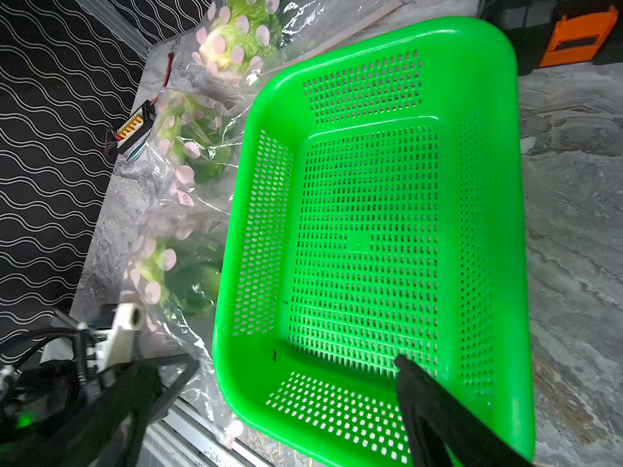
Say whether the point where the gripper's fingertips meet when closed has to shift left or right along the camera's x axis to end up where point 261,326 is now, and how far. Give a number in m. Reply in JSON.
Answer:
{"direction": "left", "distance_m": 0.054}

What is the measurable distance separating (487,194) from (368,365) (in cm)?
20.1

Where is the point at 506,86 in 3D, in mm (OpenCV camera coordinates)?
(152, -109, 228)

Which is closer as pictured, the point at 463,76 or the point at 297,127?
the point at 463,76

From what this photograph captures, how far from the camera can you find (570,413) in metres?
0.253

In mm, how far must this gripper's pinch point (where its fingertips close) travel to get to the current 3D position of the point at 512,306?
178

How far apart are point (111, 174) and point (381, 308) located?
710 mm

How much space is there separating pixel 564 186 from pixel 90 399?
509mm

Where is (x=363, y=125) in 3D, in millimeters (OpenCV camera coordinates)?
(69, -140, 376)

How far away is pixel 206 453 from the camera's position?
1.185 feet

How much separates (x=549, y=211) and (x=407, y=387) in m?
0.282

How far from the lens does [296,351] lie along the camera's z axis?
34.3 cm

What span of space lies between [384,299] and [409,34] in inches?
10.23

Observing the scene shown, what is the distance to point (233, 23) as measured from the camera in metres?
0.399

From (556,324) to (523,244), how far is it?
0.119 m

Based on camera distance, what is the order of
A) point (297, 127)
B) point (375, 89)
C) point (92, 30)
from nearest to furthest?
point (375, 89)
point (297, 127)
point (92, 30)

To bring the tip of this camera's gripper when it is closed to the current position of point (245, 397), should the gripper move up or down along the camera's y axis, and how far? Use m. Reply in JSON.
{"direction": "down", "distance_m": 0.108}

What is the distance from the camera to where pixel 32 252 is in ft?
1.770

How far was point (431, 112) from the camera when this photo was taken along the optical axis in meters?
0.340

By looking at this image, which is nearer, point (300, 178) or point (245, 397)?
point (245, 397)

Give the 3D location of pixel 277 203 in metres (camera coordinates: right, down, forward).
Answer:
(-0.051, -0.040, 0.374)

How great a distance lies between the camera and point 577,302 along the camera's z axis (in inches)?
10.47

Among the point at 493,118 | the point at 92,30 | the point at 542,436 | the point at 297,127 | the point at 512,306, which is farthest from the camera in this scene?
the point at 92,30

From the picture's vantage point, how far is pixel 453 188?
313 mm

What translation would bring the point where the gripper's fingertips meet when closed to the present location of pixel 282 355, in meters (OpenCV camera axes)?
(-0.028, 0.099, 0.247)

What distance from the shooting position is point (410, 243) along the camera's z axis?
0.321 meters

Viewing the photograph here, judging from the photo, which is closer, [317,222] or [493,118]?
[493,118]
